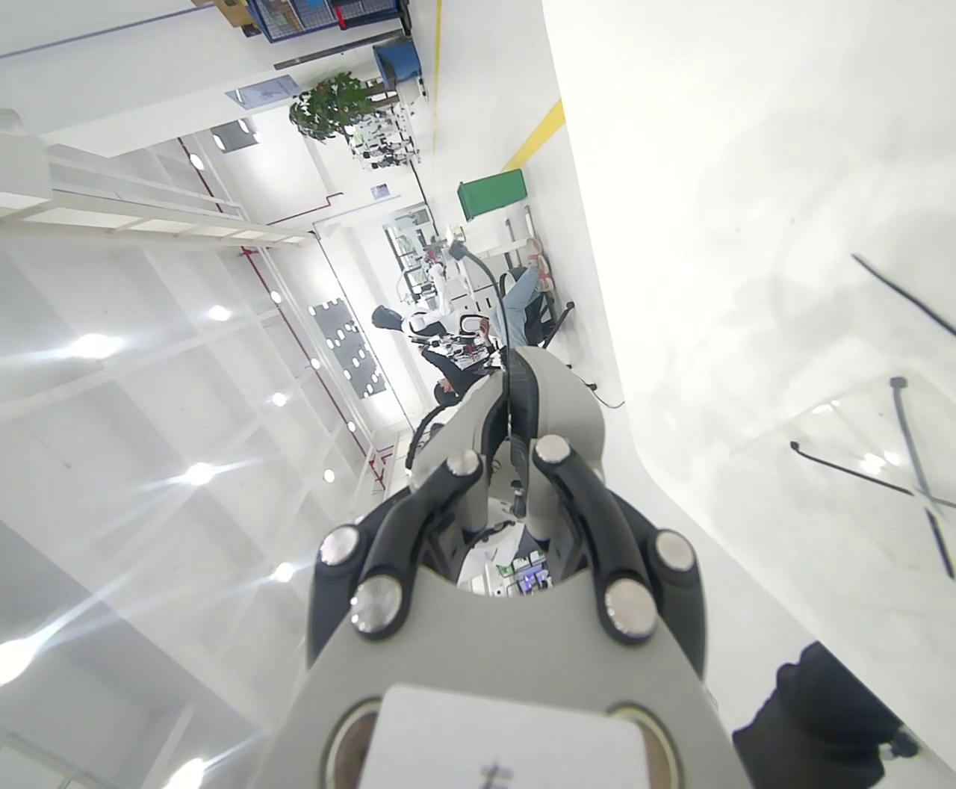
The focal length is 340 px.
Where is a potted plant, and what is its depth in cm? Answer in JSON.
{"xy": [340, 99], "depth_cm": 416.1}
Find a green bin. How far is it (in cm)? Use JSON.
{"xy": [482, 196], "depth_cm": 232.1}
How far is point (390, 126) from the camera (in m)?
5.13
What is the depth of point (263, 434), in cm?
475.8
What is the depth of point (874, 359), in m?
0.16
